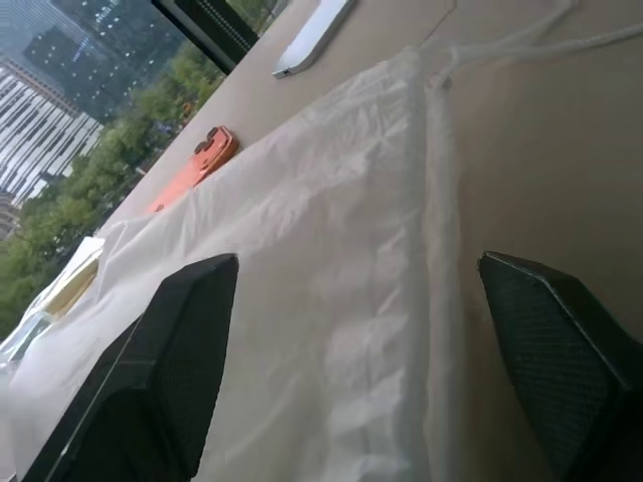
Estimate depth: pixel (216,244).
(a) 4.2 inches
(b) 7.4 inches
b
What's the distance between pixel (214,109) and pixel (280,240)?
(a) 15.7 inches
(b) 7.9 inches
a
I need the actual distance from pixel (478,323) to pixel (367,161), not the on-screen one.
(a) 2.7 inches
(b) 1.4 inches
a
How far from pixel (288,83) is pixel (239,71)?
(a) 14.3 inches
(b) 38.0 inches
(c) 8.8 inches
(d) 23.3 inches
c
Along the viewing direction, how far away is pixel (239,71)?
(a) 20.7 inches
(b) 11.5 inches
a
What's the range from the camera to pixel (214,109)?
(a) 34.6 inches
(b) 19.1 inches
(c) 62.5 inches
b
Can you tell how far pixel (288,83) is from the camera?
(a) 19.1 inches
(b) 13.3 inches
b
